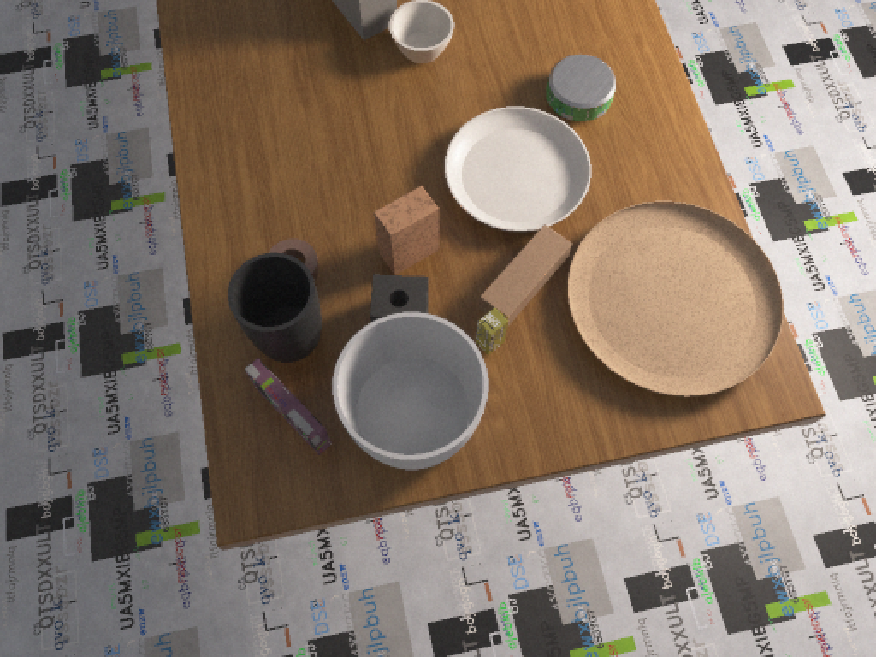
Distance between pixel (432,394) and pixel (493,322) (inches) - 4.2 inches
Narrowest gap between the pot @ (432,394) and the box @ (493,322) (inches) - 1.2 inches
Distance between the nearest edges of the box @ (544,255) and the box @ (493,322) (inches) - 0.4 inches
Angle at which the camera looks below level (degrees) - 67°
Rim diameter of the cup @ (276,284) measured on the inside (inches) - 3.1 inches
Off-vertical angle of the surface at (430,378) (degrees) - 90°
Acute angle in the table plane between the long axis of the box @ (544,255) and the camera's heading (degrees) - 39°
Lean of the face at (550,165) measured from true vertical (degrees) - 90°
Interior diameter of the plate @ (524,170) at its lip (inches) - 6.8 inches
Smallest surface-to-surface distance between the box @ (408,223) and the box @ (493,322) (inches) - 4.7 inches
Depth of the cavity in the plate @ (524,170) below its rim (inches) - 0.7 inches
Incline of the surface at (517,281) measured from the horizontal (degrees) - 0°
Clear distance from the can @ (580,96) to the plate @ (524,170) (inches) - 0.7 inches
